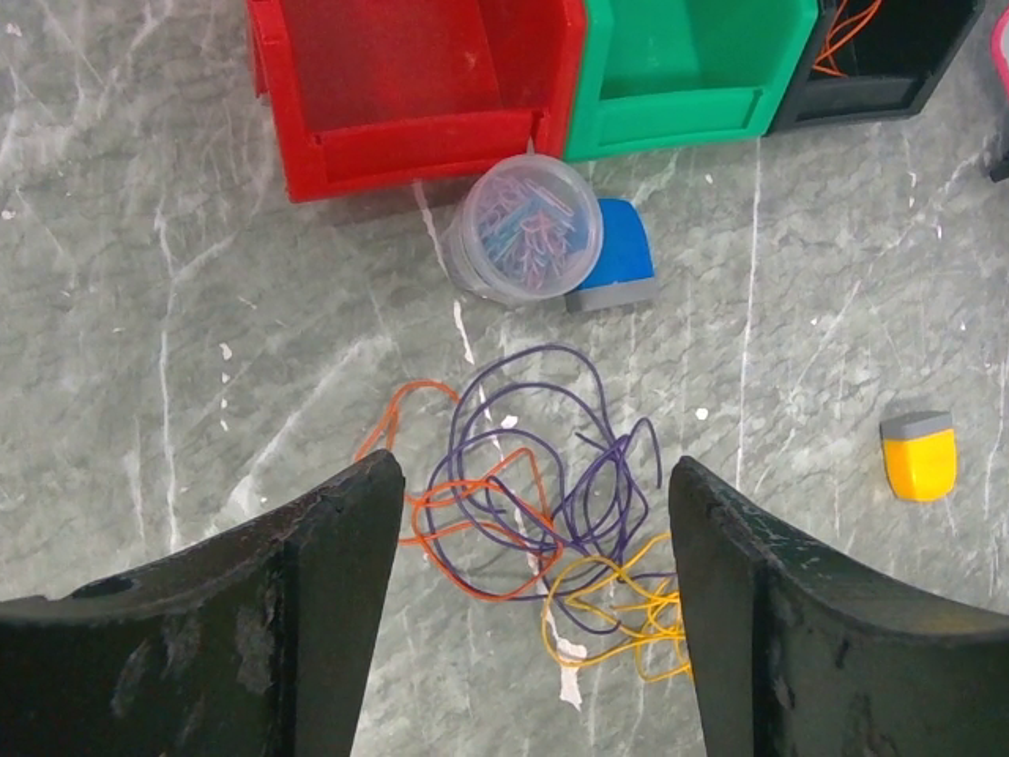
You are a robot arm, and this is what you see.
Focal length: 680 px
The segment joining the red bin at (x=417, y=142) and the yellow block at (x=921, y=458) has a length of 34 centimeters.
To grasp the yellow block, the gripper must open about 5 centimeters.
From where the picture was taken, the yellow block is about 42 centimeters away.
